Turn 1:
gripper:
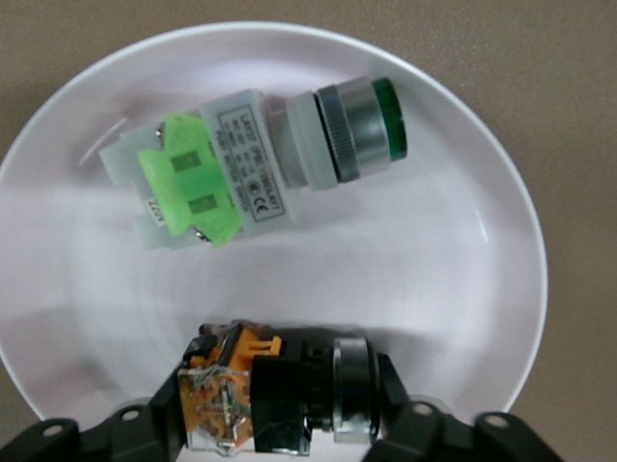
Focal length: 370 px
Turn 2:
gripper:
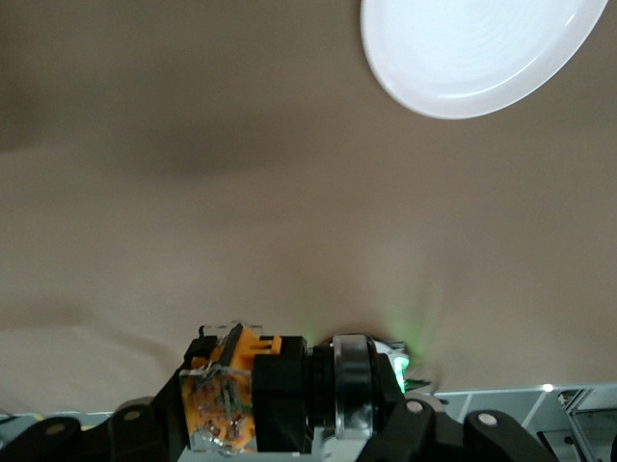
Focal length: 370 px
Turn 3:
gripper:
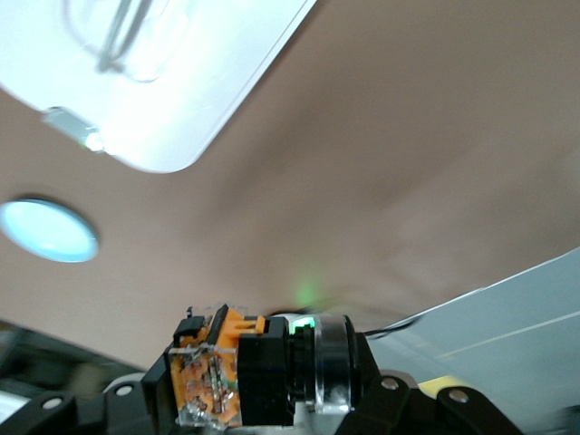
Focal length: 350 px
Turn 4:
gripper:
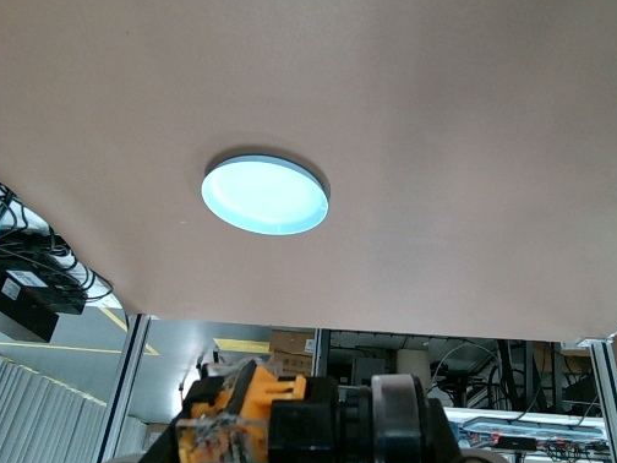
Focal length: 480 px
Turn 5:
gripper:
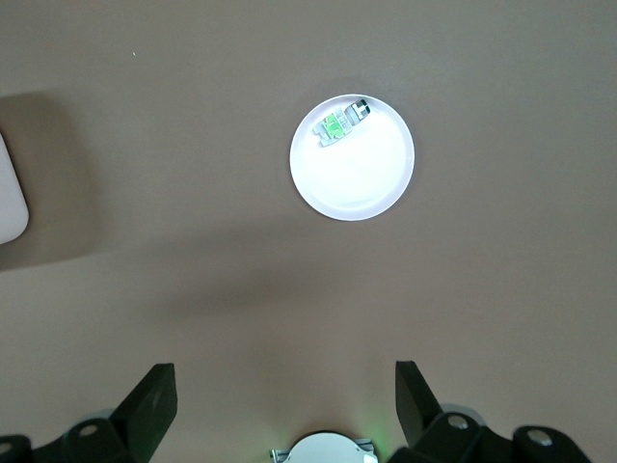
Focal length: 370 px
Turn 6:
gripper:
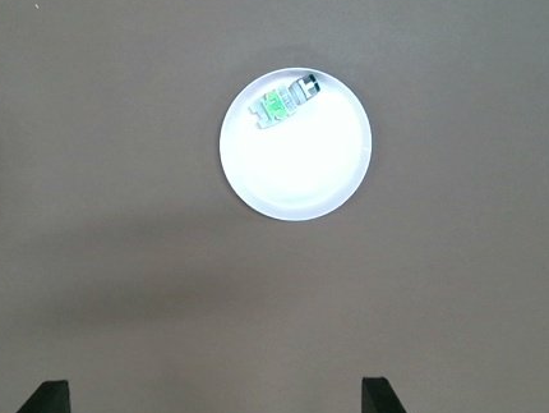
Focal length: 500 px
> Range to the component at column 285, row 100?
58.1cm
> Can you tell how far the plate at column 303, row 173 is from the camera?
62.2cm
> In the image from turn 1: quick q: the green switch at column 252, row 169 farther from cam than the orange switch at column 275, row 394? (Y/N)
N
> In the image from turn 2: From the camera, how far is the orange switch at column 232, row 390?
12.1cm
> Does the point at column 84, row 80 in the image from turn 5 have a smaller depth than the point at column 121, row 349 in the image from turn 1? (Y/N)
N
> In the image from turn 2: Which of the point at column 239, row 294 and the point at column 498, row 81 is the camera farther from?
The point at column 239, row 294
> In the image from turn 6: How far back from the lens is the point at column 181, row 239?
63.2cm
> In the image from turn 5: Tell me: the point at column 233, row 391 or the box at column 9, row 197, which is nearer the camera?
The box at column 9, row 197
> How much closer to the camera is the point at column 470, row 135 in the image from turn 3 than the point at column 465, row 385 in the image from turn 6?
17.3cm
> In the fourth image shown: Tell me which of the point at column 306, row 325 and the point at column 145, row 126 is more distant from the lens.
The point at column 306, row 325
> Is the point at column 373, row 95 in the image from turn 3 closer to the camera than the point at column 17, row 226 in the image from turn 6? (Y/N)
Y
